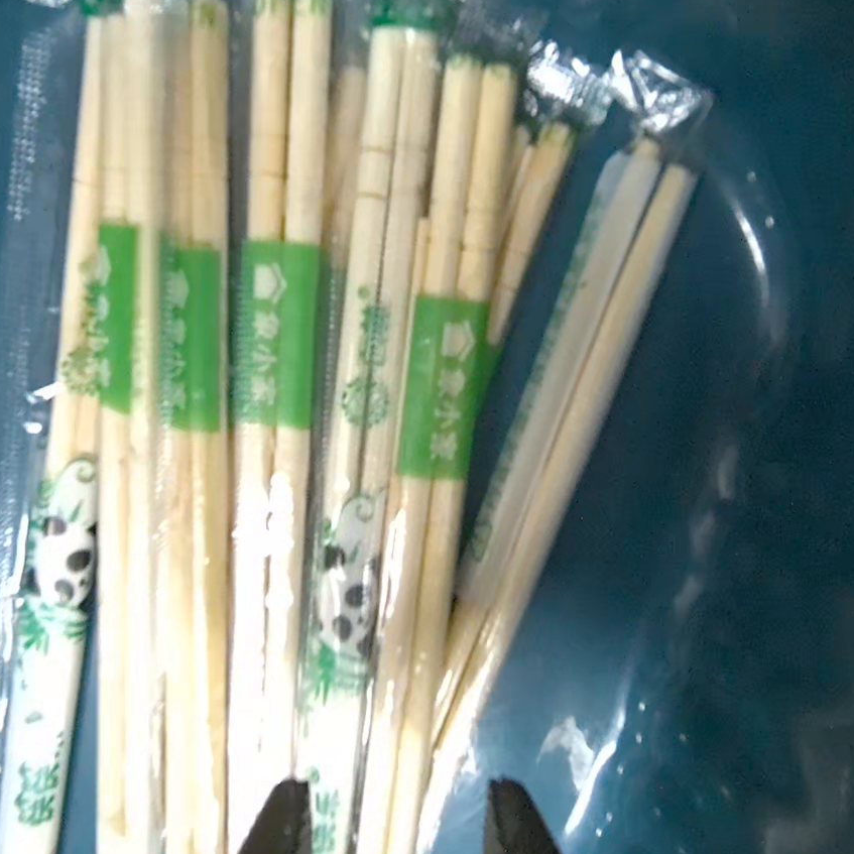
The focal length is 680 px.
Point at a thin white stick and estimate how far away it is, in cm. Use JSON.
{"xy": [498, 620], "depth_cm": 12.1}
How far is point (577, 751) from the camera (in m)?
0.132
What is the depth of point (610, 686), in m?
0.129
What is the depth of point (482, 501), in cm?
12.1
